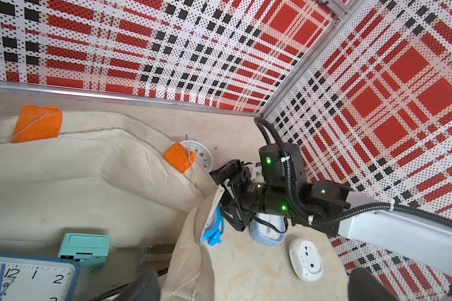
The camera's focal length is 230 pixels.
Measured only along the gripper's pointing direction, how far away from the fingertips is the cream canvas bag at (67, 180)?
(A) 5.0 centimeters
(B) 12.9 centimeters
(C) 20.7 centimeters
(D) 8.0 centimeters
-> C
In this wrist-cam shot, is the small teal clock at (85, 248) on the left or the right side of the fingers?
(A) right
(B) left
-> B
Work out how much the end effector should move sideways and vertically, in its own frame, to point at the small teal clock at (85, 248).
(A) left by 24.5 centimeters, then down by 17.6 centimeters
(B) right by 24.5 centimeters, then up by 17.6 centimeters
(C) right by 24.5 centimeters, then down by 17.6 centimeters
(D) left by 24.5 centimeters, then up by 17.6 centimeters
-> A
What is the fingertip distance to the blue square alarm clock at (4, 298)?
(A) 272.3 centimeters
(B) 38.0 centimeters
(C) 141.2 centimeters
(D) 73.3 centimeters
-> B
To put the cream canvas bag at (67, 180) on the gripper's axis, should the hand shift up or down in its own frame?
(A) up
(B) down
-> B
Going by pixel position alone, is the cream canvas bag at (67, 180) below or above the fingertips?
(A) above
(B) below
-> A
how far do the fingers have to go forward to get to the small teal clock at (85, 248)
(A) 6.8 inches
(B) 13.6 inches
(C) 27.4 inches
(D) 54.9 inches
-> A
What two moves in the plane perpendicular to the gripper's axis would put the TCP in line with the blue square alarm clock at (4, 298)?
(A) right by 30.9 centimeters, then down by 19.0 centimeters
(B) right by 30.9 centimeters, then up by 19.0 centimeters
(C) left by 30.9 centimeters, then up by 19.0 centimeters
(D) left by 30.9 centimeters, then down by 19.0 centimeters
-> D
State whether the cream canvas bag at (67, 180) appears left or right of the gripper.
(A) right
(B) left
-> B
